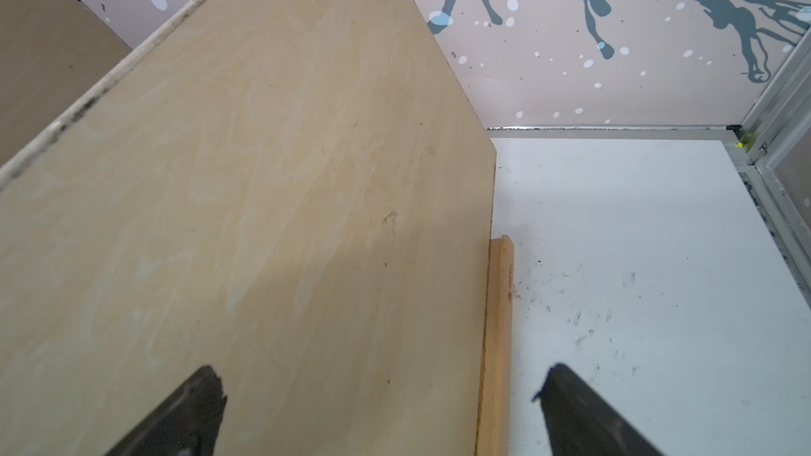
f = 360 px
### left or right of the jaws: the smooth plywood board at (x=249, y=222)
left

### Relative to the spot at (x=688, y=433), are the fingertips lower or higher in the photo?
higher

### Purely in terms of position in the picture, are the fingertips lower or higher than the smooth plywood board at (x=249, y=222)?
lower

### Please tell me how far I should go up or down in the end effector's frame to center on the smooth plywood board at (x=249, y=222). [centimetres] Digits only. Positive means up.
0.7

